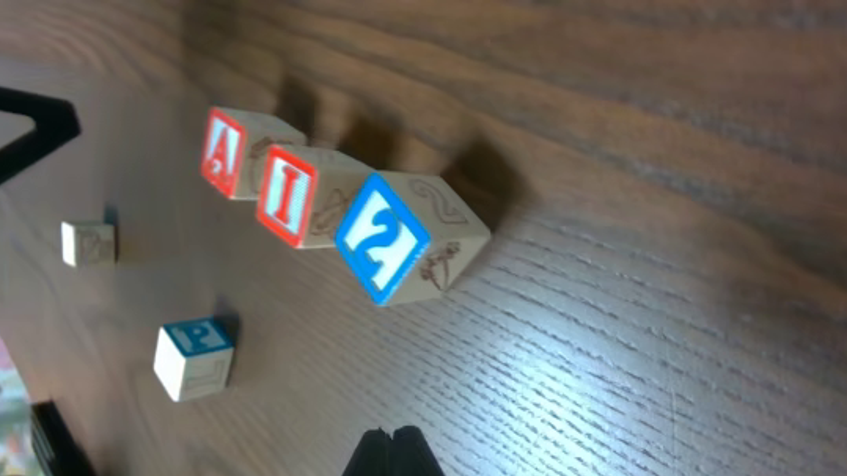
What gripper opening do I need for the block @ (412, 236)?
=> 1.6 inches.
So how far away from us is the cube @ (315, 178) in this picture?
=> 6.6 inches.
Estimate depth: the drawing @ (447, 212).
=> 5.9 inches.
